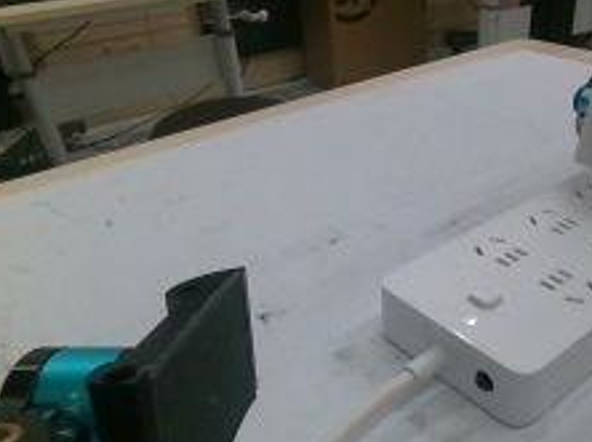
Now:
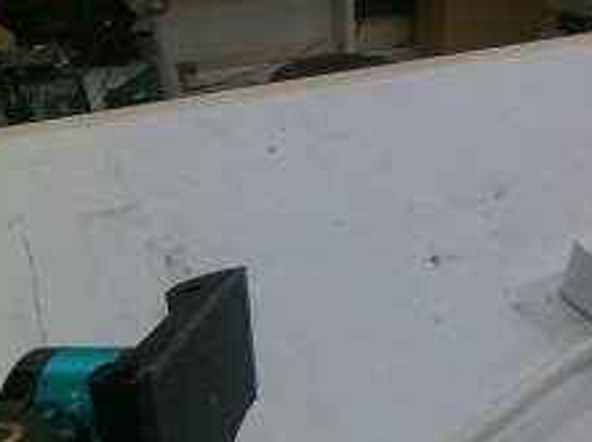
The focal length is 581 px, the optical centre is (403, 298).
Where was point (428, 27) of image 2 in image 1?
[319, 58]
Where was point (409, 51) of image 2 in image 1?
[302, 84]
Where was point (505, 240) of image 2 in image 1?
[334, 286]
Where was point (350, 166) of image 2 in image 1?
[188, 230]
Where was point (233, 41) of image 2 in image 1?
[115, 95]
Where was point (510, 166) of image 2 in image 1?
[347, 208]
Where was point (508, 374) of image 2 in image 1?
[324, 424]
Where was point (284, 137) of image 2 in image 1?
[122, 207]
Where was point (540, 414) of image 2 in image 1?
out of view
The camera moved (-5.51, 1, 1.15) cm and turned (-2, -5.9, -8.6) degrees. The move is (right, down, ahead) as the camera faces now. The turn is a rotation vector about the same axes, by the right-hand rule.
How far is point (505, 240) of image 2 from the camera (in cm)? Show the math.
In image 1: (334, 286)
Lens distortion: small
With the camera's turn undone = (334, 286) rotated by (2, 5.9, 8.6) degrees = (398, 260)
Disparity in x = 398 − 505 = -107 px
Pixels from centre = 398 − 403 = -5 px
Depth = (focal length × move right − pixels from centre × move ahead) / disparity = (581 × (-5.51) − (-5) × 1.15) / (-107) = (-3201.31 − (-5.75)) / (-107) = -3195.56 / (-107) = 29.9 cm
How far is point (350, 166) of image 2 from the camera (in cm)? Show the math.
In image 1: (188, 230)
Lens distortion: small
With the camera's turn undone = (188, 230) rotated by (2, 5.9, 8.6) degrees = (266, 186)
Disparity in x = 266 − 350 = -84 px
Pixels from centre = 266 − 403 = -137 px
Depth = (focal length × move right − pixels from centre × move ahead) / disparity = (581 × (-5.51) − (-137) × 1.15) / (-84) = (-3201.31 − (-157.55)) / (-84) = -3043.76 / (-84) = 36.2 cm
